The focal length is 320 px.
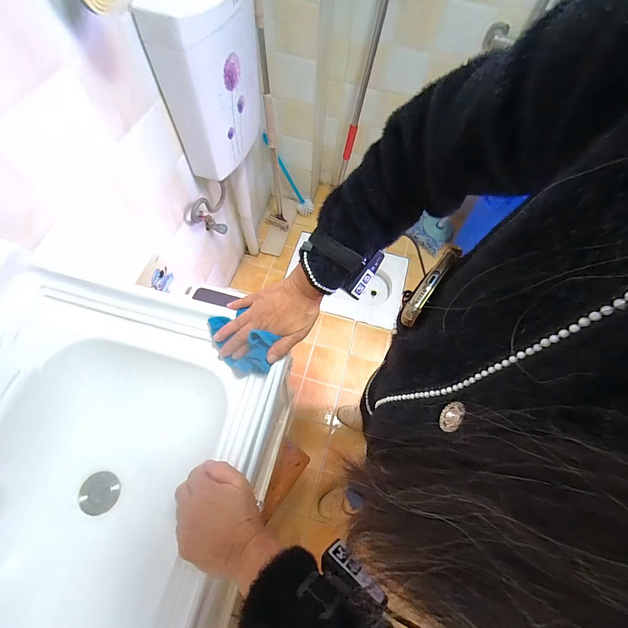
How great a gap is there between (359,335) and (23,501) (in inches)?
45.21

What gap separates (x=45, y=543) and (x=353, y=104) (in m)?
1.751

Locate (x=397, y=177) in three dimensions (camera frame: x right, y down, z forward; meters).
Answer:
(0.081, -0.133, 0.308)

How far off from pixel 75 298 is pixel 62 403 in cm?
16.7

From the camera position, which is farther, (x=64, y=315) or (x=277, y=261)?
(x=277, y=261)

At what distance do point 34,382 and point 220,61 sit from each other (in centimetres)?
75.3

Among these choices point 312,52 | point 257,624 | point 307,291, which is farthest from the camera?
point 312,52

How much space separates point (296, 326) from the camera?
40.7 cm

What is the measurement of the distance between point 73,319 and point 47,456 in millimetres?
214

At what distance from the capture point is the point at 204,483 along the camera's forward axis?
356 millimetres

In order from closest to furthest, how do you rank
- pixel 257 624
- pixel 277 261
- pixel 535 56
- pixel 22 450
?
pixel 535 56 < pixel 257 624 < pixel 22 450 < pixel 277 261

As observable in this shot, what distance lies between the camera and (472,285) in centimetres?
18.5

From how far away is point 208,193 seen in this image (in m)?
1.018

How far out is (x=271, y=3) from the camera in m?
0.955

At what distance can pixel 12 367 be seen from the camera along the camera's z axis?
1.522 feet

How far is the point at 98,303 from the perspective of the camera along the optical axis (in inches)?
19.55

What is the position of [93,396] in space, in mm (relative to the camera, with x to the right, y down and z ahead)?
(-365, 136, 521)

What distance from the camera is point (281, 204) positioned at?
5.624 feet

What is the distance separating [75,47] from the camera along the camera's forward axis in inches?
20.43

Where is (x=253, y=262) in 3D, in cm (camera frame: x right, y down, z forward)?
(-30.4, -25.6, 157.8)

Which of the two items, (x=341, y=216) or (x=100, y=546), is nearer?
(x=341, y=216)

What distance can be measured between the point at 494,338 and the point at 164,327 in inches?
17.83
